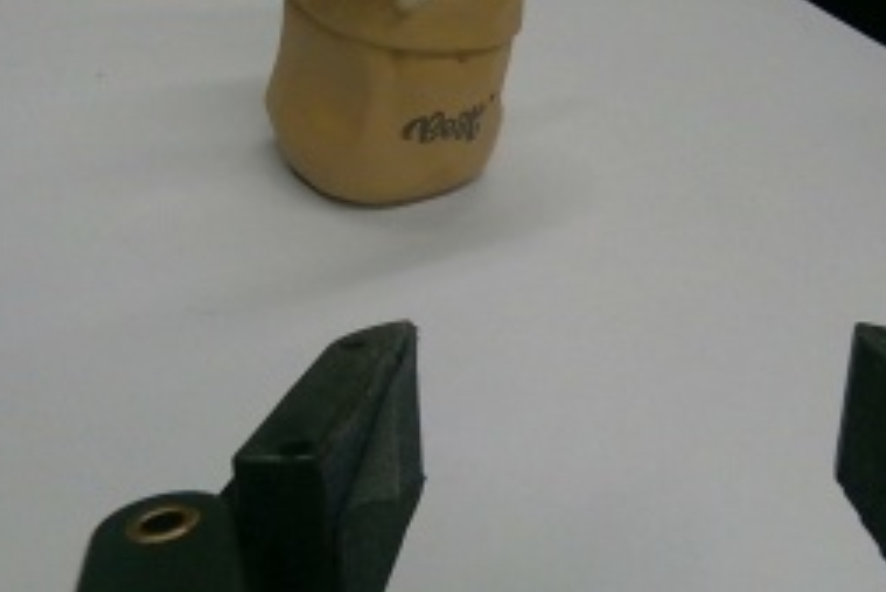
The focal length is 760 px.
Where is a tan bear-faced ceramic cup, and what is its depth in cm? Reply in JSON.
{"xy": [390, 71], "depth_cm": 23.9}
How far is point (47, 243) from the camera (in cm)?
21.7
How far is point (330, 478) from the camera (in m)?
0.071
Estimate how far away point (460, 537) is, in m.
0.183
